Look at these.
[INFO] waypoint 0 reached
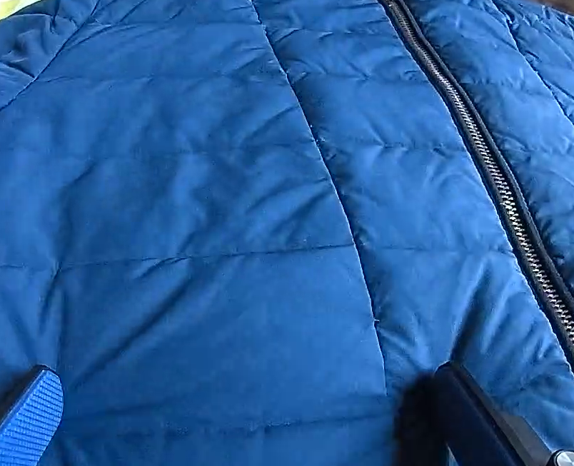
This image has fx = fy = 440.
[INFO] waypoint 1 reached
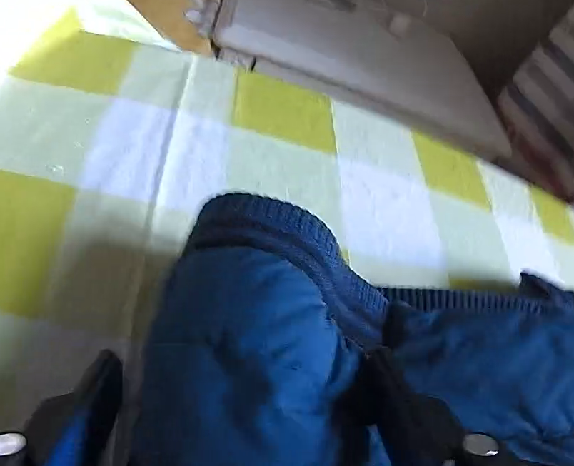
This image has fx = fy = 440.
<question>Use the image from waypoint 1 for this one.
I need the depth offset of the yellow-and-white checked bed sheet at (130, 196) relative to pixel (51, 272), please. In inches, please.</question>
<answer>1.2</answer>
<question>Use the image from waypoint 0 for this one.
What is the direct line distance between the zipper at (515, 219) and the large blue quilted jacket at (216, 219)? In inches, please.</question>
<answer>4.5</answer>
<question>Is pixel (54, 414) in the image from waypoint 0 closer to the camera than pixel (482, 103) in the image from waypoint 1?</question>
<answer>yes</answer>
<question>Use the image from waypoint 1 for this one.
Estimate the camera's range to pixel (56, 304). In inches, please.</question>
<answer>5.1</answer>
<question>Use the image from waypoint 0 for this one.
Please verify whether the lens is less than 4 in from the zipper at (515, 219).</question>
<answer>no</answer>
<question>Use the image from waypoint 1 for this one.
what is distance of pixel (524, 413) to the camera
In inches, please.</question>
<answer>6.5</answer>
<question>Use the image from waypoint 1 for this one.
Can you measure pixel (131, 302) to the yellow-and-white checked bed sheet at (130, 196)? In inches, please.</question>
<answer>1.8</answer>
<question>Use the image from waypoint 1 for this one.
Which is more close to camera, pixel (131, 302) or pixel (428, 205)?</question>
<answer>pixel (131, 302)</answer>
